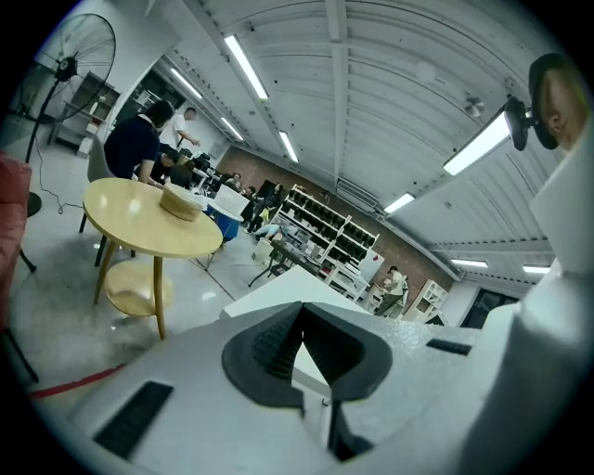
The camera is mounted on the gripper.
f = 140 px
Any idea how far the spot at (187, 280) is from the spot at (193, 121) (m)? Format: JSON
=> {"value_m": 5.34}
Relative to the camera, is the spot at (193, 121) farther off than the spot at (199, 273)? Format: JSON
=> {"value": true}
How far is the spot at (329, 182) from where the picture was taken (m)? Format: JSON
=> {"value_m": 4.42}
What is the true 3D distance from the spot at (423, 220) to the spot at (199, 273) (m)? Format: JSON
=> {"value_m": 4.63}
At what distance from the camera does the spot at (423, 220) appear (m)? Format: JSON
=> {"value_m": 2.90}
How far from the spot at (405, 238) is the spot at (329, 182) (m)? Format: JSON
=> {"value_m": 3.10}
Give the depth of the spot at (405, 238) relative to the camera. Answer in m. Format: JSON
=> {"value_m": 3.87}
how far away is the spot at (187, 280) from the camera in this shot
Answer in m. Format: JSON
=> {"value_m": 1.07}
